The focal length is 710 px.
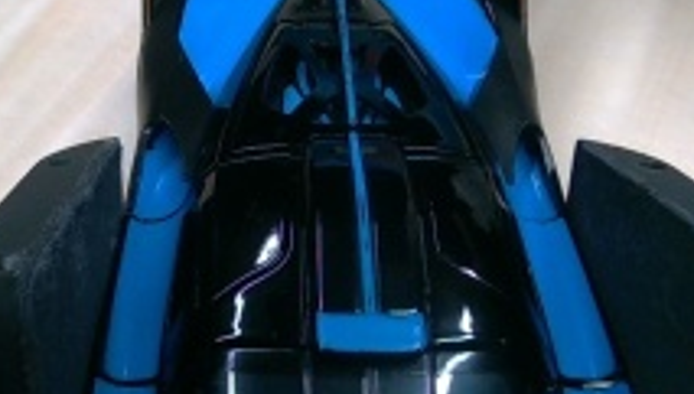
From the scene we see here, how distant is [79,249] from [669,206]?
6.2 centimetres

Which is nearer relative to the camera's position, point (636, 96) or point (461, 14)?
point (461, 14)

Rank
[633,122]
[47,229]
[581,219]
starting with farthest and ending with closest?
[633,122], [581,219], [47,229]

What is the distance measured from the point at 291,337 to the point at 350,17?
0.048 m

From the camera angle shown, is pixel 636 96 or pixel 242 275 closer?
pixel 242 275

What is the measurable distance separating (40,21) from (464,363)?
13.1 cm

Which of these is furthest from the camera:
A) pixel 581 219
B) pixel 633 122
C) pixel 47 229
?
pixel 633 122

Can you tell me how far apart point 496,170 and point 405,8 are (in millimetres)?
29

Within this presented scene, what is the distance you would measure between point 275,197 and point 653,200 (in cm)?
4.2

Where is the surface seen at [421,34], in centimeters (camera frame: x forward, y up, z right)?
(10.3, 2.4, 1.1)

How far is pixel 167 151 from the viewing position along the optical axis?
0.092 metres

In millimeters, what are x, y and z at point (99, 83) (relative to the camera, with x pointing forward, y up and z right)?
(152, 25, -55)

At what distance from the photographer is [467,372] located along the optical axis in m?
0.078

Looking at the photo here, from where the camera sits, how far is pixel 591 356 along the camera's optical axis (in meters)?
0.081

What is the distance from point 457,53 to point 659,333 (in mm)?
45

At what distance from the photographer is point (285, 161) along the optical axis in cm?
8.7

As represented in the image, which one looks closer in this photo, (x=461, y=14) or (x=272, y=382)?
(x=272, y=382)

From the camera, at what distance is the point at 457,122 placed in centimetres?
9.5

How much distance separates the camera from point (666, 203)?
3.04 inches

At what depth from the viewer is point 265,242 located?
82 millimetres

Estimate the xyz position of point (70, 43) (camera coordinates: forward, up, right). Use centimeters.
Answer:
(15.6, 3.5, -6.4)

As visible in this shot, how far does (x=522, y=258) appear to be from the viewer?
3.40 inches

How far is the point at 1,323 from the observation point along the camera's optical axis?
0.061 metres
